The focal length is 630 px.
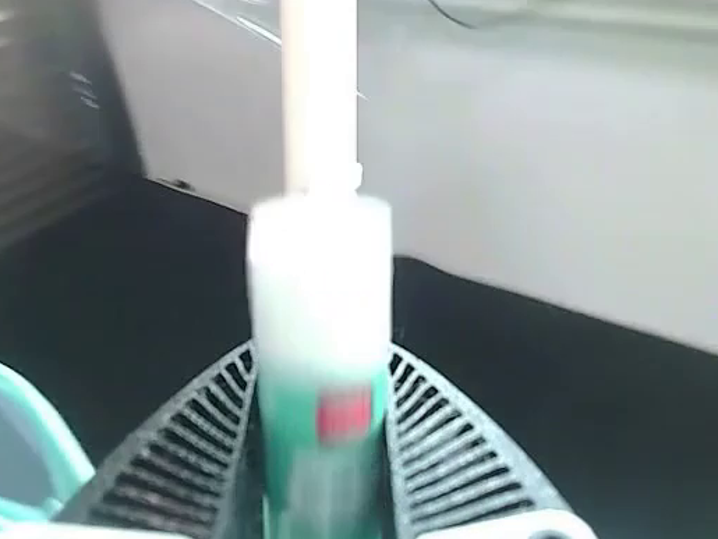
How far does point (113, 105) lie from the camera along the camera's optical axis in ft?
2.60

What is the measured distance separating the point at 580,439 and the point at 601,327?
0.396 feet

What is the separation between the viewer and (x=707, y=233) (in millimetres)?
460

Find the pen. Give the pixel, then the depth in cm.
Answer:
(318, 308), 10.1 cm

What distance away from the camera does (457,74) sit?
0.50 m

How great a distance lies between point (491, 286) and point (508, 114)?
0.546 feet

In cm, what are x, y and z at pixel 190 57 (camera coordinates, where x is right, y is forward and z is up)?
(-18.5, 68.6, 23.2)

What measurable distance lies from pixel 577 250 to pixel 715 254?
103mm

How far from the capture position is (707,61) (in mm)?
394

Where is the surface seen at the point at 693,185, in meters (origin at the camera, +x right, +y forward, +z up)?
(0.238, 0.444, 0.060)

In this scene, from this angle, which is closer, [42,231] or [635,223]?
[635,223]

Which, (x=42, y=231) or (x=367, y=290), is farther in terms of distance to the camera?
(x=42, y=231)

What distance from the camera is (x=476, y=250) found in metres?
0.59

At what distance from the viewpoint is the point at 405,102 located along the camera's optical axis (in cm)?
55.0

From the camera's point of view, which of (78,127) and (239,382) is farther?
(78,127)

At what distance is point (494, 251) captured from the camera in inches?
22.93

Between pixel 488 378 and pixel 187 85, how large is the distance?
0.47 meters

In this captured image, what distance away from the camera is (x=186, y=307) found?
0.61 meters
